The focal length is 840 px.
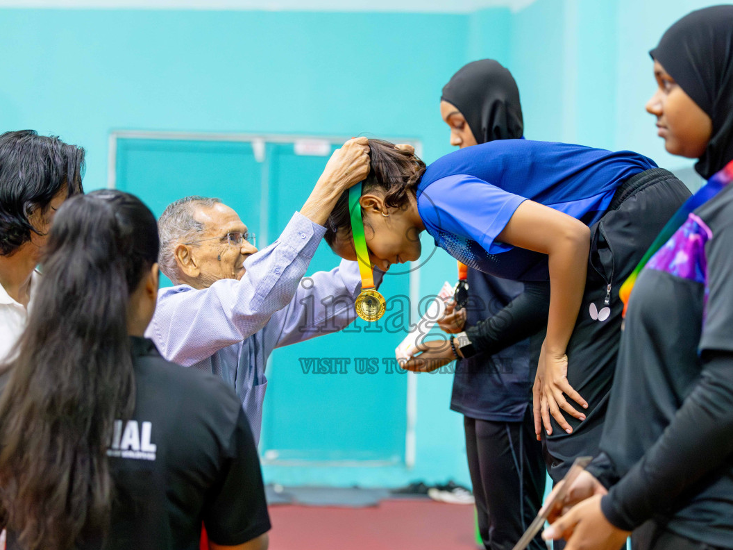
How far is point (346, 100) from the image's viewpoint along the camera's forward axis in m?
5.38

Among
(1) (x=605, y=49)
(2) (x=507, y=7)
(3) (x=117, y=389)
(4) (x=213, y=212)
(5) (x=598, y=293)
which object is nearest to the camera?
(3) (x=117, y=389)

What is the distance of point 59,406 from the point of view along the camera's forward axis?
1.14 metres

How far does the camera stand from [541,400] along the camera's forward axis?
1862 mm

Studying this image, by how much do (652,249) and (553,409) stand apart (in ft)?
1.93

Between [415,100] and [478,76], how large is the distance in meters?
2.78

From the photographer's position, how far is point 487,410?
2419 millimetres

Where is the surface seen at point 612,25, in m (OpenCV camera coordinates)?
(1.11, -1.12, 3.71)

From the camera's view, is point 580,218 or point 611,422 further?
point 580,218

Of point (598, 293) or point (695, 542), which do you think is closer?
point (695, 542)

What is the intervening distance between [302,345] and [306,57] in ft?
6.02

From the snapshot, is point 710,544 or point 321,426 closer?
point 710,544

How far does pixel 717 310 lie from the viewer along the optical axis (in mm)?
1115

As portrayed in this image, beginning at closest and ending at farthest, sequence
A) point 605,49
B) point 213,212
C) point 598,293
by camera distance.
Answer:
point 598,293
point 213,212
point 605,49

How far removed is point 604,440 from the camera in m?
1.30

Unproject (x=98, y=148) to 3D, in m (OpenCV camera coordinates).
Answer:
(-1.69, -0.80, 5.37)

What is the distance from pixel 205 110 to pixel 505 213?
4.04m

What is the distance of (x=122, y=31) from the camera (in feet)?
17.5

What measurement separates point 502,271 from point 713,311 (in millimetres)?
795

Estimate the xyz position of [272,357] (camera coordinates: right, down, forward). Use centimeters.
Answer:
(-59, 51, 527)

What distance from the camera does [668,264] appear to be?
48.1 inches

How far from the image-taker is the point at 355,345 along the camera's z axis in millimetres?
5224

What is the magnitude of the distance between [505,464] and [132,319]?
1.44 m
